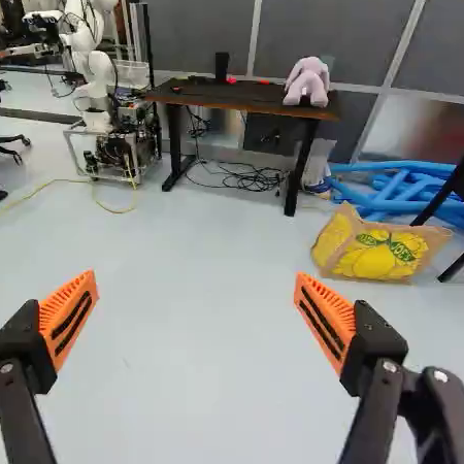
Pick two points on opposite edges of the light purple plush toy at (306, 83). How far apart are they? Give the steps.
Real size ≈ 23.8 cm
Edges: (305, 103), (308, 56)
Size in pixels = √((308 − 305)² + (103 − 56)²) = 47 px
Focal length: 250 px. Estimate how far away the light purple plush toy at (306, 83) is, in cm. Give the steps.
Depth = focal length × real size / size in pixels = 250 × 23.8 / 47 = 126.6 cm
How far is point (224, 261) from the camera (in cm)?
131.4
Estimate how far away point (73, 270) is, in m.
1.268
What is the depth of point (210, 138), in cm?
208.6
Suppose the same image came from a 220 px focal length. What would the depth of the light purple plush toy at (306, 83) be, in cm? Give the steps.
Depth = focal length × real size / size in pixels = 220 × 23.8 / 47 = 111.4 cm
